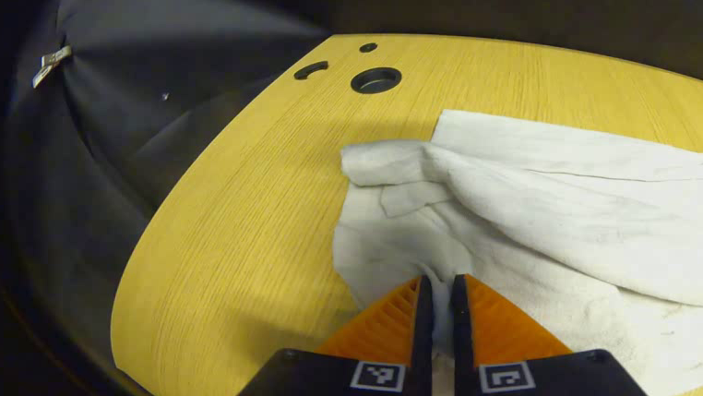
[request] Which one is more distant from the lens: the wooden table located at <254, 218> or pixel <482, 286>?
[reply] The wooden table located at <254, 218>.
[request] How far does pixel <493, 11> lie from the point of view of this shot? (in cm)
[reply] 23.2 cm.
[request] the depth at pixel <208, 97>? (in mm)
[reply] 418 mm.
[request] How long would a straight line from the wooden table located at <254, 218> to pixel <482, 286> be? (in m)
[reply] 0.165 m.
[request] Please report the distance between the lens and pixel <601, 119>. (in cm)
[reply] 16.7 cm.
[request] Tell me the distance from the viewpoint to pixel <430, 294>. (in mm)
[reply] 125 mm.
